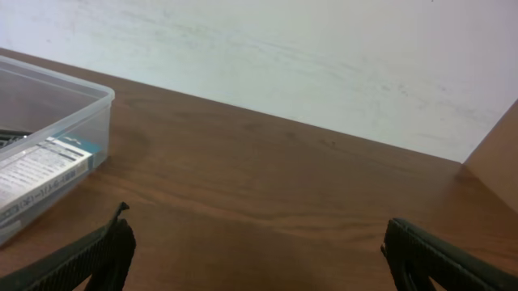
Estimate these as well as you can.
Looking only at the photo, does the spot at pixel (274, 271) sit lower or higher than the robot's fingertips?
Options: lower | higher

lower

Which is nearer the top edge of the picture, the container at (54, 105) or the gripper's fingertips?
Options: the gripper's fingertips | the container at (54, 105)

the container at (54, 105)

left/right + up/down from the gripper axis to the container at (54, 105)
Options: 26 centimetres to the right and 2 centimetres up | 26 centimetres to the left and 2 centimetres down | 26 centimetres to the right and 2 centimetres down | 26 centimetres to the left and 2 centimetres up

26 centimetres to the left and 2 centimetres down

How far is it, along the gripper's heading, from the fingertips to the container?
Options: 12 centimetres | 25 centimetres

25 centimetres

